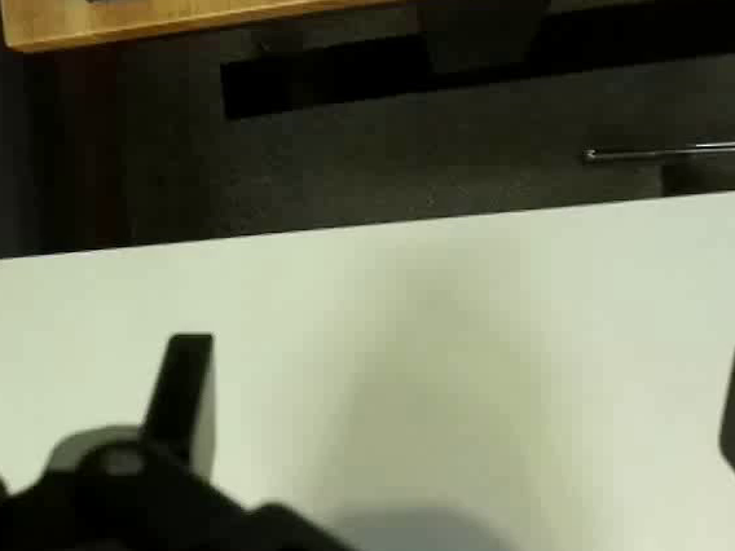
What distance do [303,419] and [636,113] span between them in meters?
0.85

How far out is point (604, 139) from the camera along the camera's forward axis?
1.27 meters

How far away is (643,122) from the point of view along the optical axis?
1263mm

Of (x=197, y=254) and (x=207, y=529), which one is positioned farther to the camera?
(x=197, y=254)

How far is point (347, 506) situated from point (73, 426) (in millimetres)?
178

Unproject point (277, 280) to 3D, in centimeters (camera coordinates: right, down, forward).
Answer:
(-5.5, 0.3, 56.7)

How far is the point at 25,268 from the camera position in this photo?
22.82 inches

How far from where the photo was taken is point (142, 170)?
4.387ft

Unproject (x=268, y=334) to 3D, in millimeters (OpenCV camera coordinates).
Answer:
(-60, 35, 569)

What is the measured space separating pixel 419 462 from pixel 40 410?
238 mm

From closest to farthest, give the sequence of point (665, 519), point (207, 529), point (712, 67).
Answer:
point (207, 529) → point (665, 519) → point (712, 67)

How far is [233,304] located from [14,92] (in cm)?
38.4

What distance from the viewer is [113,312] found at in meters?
0.58

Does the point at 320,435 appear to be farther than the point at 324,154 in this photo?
No

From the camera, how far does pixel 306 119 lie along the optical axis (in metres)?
1.30

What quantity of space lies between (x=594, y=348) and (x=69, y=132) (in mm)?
585

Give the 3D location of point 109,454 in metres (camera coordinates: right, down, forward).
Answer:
(-0.032, 0.022, 0.114)

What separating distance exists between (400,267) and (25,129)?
0.43m

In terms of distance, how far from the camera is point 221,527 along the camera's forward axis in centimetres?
9.7

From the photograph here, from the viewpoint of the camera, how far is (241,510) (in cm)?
10.0

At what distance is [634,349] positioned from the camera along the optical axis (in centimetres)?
55.0

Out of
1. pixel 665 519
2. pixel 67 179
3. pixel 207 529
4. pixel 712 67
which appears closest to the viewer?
pixel 207 529

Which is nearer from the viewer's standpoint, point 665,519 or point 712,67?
point 665,519
